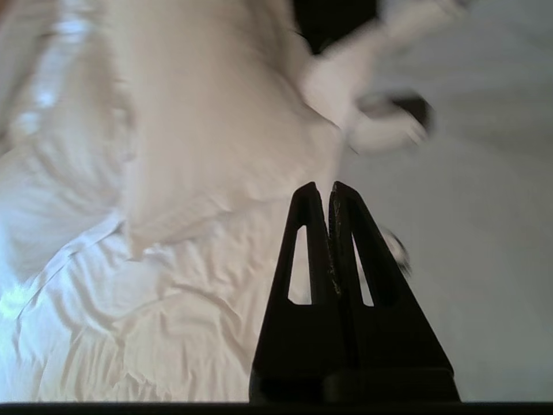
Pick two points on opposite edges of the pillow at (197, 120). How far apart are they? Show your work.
Real size ≈ 31.1 cm
Edges: (134, 126), (298, 111)
Size in pixels = √((298 - 134)² + (126 - 111)²) = 165 px
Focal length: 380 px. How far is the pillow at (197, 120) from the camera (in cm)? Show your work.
Distance = focal length × real size / size in pixels = 380 × 31.1 / 165 = 71.6 cm
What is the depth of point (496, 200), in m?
0.269
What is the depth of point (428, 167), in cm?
30.9
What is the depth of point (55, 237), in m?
0.941
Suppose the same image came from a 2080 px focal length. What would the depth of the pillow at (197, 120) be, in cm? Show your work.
Distance = focal length × real size / size in pixels = 2080 × 31.1 / 165 = 392.0 cm
